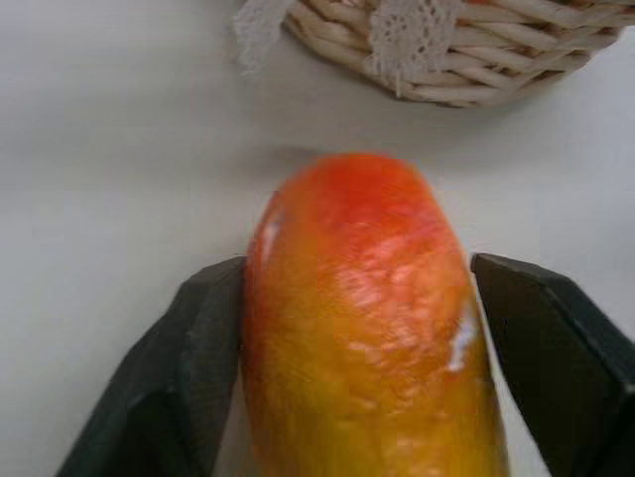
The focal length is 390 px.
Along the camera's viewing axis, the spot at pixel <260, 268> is 0.079 meters out.
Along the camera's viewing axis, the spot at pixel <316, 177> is 0.083 meters out.
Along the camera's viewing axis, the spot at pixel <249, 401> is 0.076 meters out.
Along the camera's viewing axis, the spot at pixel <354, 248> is 0.072 meters out.
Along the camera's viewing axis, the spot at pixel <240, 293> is 0.081 meters out.
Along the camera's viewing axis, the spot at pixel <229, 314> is 0.076 meters out.
